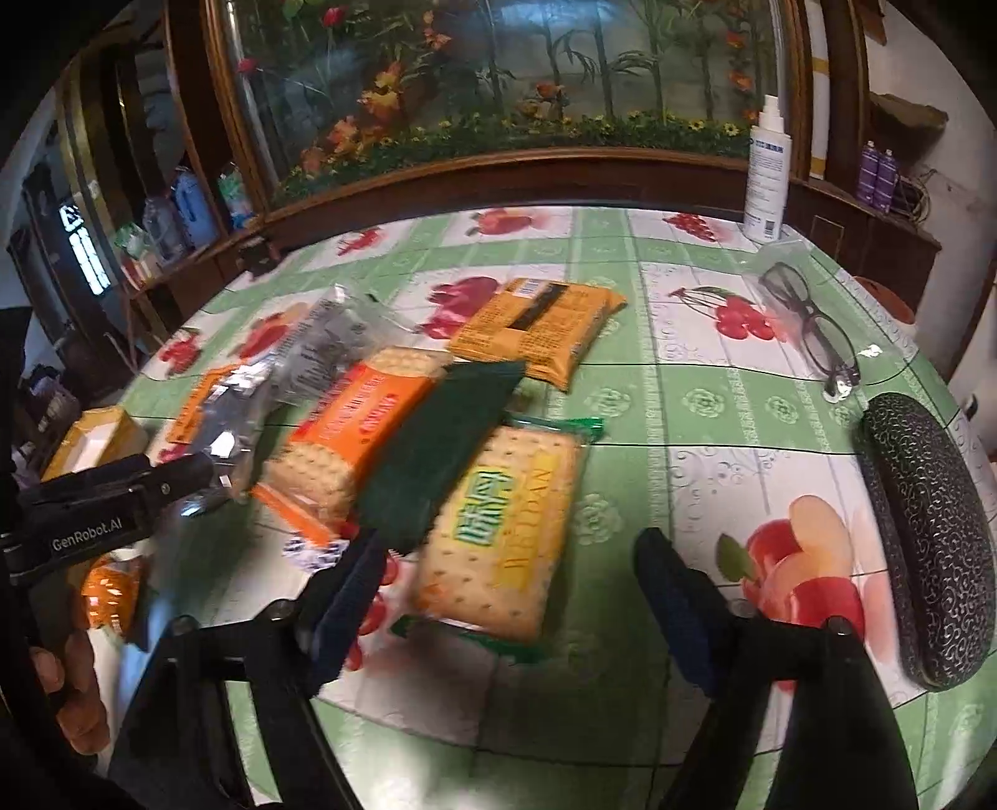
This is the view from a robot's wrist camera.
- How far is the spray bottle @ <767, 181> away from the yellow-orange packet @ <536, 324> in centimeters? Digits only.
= 31.3
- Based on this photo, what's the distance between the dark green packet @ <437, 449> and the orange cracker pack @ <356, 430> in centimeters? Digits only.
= 4.6
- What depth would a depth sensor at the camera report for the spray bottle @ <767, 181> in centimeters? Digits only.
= 25.9
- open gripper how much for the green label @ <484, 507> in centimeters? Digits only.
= 1.6
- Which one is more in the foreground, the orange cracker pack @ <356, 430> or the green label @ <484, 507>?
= green label
